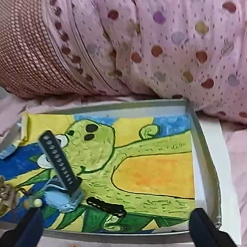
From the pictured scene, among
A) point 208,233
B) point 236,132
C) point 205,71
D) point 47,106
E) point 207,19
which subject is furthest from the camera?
point 47,106

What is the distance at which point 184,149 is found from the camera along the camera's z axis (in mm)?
301

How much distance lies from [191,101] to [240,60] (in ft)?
0.395

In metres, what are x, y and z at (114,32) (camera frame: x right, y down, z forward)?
(-0.014, -0.152, 0.318)

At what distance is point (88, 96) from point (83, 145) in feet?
0.613

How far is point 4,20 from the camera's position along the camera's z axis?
1.206 feet

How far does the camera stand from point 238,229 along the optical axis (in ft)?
0.603

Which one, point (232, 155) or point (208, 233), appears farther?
point (232, 155)

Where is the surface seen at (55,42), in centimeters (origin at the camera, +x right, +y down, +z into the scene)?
(-12.5, -15.9, 35.4)

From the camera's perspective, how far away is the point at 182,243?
7.17 inches

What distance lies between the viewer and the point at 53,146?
7.43 inches

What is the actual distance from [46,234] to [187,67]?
0.979ft

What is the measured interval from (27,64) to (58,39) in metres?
0.110

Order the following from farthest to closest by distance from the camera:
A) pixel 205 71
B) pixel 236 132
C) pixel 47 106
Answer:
pixel 47 106
pixel 236 132
pixel 205 71

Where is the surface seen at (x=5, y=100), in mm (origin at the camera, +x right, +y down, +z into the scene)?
(-354, -82, 548)

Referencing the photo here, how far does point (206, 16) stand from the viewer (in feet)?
0.793

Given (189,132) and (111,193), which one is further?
(189,132)

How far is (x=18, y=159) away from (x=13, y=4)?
0.340 meters

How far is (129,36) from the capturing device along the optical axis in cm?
31.8

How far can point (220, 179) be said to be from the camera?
0.818 ft

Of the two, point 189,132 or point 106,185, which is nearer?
point 106,185

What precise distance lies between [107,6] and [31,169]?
29.6cm

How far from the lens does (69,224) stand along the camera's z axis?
0.219 metres
